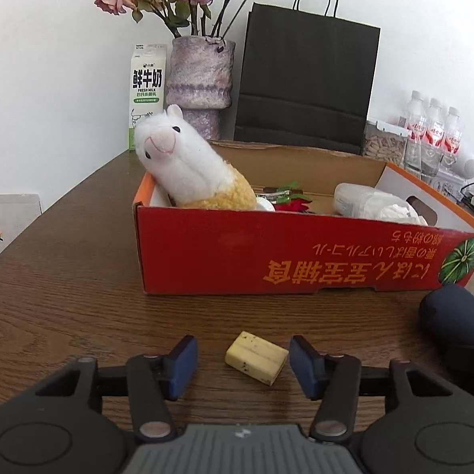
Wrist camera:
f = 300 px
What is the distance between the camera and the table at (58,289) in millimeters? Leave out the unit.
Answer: 206
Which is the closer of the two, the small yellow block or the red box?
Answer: small yellow block
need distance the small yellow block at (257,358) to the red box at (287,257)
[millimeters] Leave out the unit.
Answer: 75
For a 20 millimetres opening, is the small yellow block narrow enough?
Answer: no
